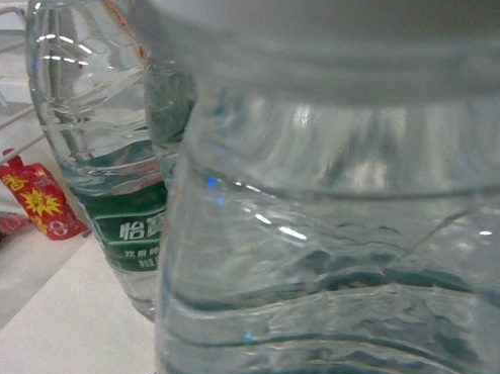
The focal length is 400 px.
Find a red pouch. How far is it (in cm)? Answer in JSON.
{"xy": [33, 187], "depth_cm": 61.9}
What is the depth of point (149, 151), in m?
0.175
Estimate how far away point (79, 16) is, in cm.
14.4
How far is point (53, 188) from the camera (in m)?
0.623
